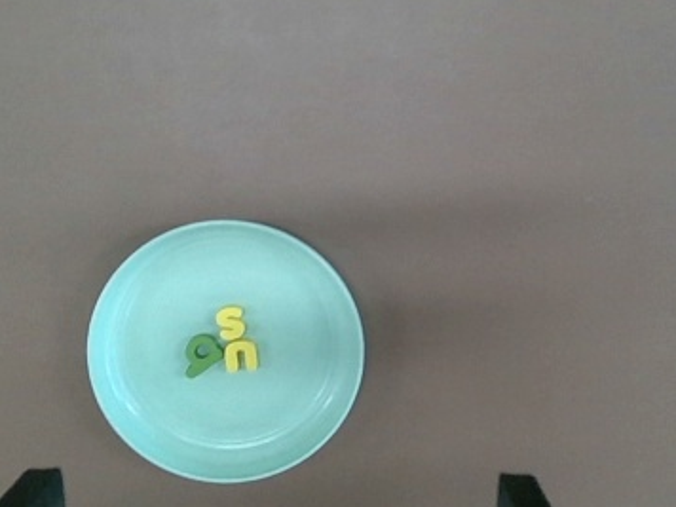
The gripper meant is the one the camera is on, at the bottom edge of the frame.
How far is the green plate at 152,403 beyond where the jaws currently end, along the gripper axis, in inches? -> 14.9 inches
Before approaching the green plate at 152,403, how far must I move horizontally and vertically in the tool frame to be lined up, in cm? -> Left 12.4 centimeters / down 11.9 centimeters
